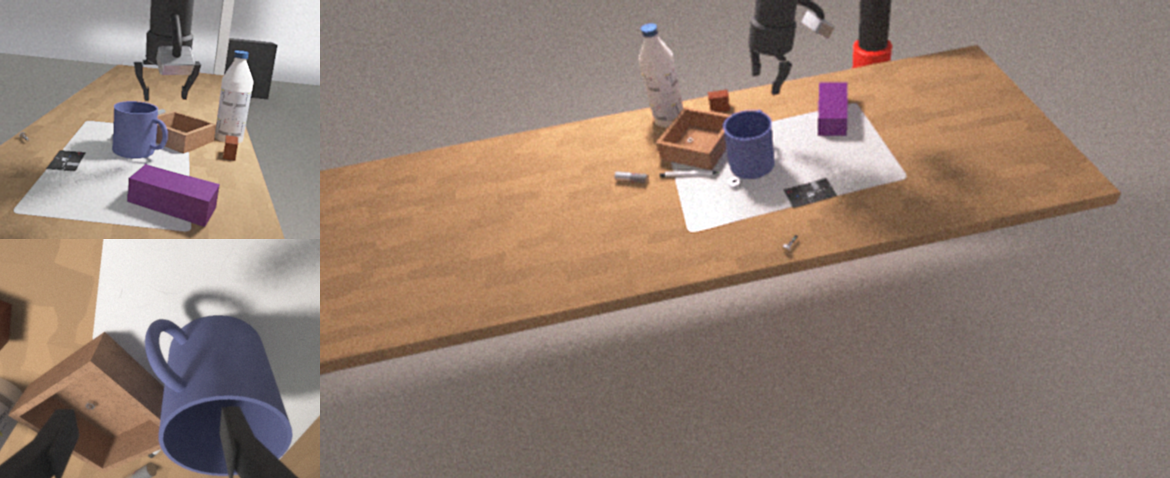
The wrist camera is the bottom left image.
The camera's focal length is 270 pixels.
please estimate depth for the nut The camera is 30.1 cm from the nut.
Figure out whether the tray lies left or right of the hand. Left, no doubt.
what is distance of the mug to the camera The camera is 17.8 cm from the mug.
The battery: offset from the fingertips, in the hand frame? 4.0 cm left, 24.4 cm down and 16.5 cm forward in the gripper frame.
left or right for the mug Going by the photo, right.
